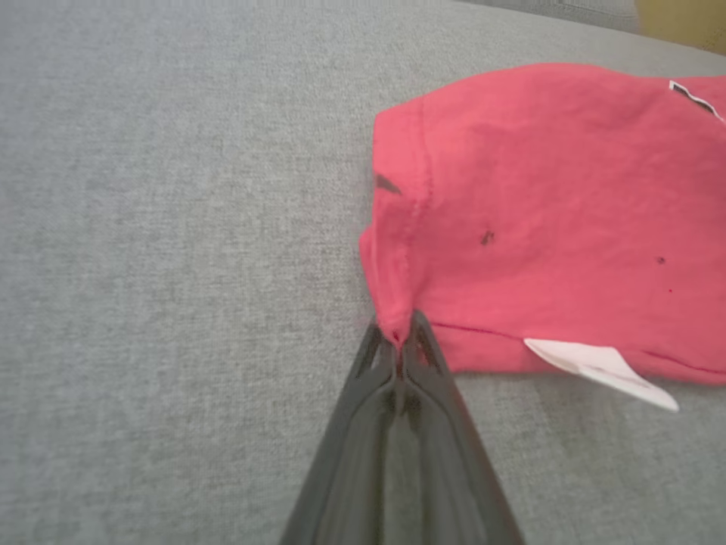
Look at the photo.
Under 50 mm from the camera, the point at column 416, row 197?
Nope.
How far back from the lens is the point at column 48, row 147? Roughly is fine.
133 mm.
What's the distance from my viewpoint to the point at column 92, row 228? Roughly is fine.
116 mm.
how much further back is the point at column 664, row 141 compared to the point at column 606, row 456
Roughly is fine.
41 mm.
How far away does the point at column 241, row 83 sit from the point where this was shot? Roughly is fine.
162 mm.
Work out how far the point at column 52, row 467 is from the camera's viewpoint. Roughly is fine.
84 mm.
